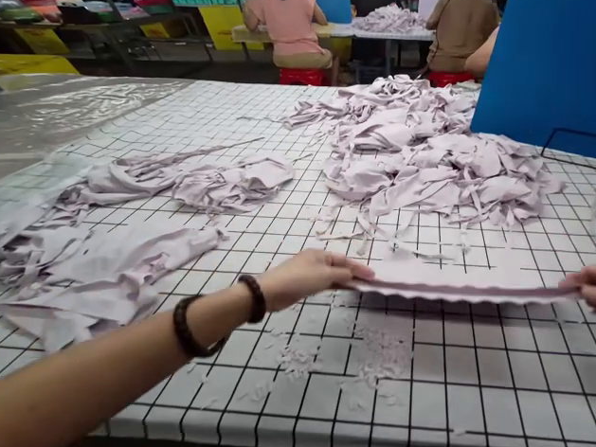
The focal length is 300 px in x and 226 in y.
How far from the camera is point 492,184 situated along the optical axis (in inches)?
19.50

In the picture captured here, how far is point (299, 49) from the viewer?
1.84 meters

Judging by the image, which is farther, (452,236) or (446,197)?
(446,197)

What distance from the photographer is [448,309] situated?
0.40m

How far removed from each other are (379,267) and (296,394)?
211 mm

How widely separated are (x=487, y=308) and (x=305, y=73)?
2410 mm

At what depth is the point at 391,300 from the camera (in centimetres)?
43.3

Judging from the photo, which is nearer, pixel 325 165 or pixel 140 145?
pixel 325 165

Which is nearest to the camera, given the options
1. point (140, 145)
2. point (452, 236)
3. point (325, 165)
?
point (452, 236)

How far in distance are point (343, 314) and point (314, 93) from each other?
1013mm

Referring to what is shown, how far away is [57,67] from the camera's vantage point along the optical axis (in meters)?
1.84

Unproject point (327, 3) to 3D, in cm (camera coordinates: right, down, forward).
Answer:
(17.5, -221.2, 199.5)

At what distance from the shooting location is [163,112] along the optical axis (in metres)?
1.07

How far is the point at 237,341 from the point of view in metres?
0.45

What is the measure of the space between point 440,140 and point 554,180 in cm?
28.9

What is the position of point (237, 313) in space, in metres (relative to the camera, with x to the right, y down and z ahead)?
(-0.047, 0.105, 0.322)

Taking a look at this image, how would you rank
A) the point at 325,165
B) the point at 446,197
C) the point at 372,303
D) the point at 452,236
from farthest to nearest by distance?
the point at 325,165 → the point at 446,197 → the point at 452,236 → the point at 372,303

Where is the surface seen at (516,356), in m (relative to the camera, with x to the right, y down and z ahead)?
(0.261, 0.220, 0.339)

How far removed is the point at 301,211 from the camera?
23.83 inches

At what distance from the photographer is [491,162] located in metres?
0.50

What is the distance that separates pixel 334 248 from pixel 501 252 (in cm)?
28.0

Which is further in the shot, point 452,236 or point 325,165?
point 325,165

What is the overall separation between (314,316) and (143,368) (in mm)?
191
